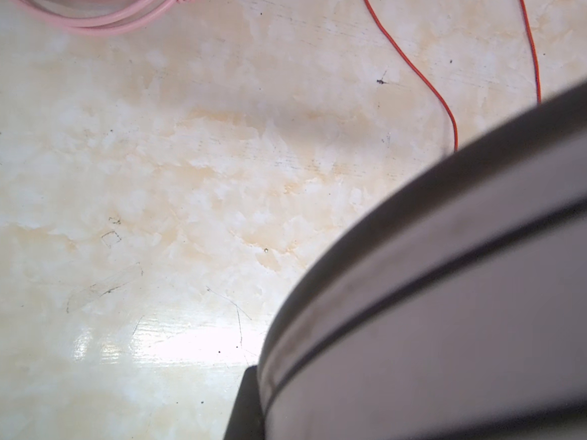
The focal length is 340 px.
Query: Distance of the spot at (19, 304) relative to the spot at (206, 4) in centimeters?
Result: I get 29.6 centimeters.
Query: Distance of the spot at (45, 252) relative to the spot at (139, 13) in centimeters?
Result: I get 20.8 centimeters.
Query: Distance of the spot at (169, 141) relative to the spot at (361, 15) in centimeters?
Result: I get 23.1 centimeters.
